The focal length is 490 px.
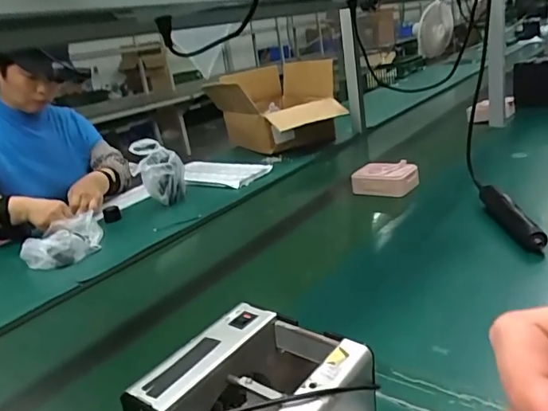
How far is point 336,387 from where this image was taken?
1.012 feet

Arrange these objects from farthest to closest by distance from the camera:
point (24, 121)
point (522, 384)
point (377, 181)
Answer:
point (24, 121) > point (377, 181) > point (522, 384)

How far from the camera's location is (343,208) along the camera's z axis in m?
1.032

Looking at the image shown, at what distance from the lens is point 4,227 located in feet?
3.693

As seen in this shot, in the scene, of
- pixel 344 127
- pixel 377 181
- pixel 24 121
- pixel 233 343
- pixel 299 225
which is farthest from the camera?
pixel 344 127

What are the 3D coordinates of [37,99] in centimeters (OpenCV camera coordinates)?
(-57.7, -25.7, 118.5)

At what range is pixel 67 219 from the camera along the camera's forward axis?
108.6cm

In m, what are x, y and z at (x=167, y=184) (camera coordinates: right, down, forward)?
(-0.260, -0.052, 1.189)

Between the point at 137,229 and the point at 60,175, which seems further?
the point at 60,175

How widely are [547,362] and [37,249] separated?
0.960 meters

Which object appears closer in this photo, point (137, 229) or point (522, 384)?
point (522, 384)

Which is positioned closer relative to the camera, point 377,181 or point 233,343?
point 233,343

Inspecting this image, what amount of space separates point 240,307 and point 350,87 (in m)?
1.727

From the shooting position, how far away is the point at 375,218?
3.147 feet

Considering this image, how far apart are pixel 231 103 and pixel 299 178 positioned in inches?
18.51

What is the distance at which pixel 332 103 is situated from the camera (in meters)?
1.496

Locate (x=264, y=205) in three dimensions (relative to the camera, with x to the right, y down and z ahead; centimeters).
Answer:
(-2.5, 0.1, 131.3)

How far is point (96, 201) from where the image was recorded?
1213 mm

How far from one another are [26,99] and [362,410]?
1127 mm

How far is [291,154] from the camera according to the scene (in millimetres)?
1588

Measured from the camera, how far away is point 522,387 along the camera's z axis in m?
0.154

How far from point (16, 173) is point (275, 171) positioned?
666mm

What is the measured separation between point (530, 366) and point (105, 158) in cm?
136.0
